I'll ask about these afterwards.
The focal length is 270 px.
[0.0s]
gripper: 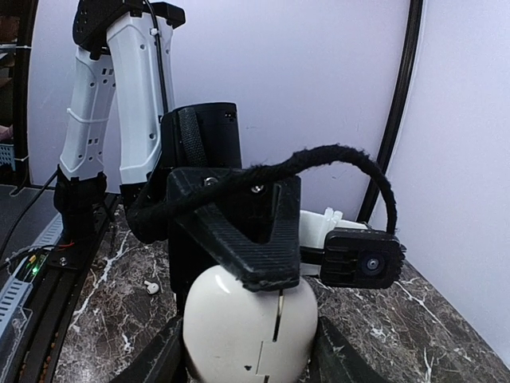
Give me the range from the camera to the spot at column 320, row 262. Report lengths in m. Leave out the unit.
0.162
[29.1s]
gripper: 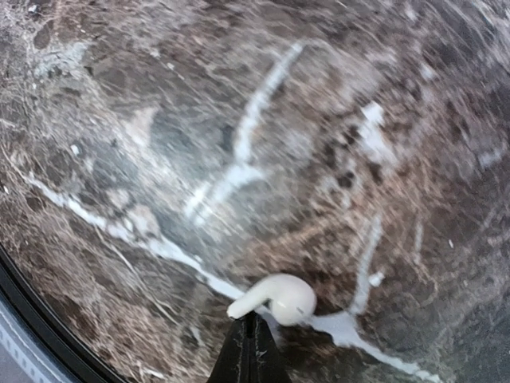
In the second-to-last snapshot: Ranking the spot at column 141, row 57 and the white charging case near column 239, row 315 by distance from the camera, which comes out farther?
spot at column 141, row 57
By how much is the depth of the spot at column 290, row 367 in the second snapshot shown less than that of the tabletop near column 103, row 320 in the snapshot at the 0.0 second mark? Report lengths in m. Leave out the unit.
0.209
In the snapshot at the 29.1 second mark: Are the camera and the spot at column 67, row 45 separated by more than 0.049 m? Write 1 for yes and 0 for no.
1
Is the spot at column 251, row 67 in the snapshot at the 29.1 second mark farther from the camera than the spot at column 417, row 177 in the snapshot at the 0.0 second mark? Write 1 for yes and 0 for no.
0
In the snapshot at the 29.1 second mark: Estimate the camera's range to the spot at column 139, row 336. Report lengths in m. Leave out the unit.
0.110
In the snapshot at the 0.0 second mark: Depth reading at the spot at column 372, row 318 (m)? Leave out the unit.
0.402
